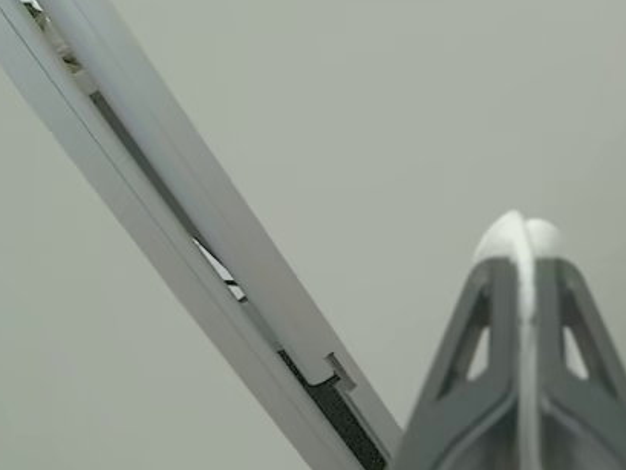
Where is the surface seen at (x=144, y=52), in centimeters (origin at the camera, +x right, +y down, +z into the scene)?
(-10.6, -11.9, 54.1)

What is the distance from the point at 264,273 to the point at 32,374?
151 mm

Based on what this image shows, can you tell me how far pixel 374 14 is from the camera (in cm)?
59.7

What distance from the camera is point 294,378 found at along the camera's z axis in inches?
22.71

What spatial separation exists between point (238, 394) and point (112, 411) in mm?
80

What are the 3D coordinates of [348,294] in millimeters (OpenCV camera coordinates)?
(28, 46, 585)

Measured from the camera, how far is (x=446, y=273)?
0.616m

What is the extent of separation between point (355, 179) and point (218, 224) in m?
0.107

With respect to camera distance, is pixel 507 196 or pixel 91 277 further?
pixel 507 196

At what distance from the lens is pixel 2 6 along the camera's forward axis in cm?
51.6

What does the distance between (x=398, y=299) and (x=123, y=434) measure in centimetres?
21.0

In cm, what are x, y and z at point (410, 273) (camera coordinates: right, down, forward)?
(7.8, 3.2, 60.5)

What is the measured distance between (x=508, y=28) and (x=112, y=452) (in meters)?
0.447

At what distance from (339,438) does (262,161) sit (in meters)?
0.216

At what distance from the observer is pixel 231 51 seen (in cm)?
56.0

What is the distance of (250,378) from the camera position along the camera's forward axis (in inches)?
22.37

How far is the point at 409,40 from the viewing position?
60.7cm

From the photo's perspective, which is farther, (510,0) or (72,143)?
(510,0)

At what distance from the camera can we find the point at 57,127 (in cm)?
53.1

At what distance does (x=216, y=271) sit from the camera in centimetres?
56.0
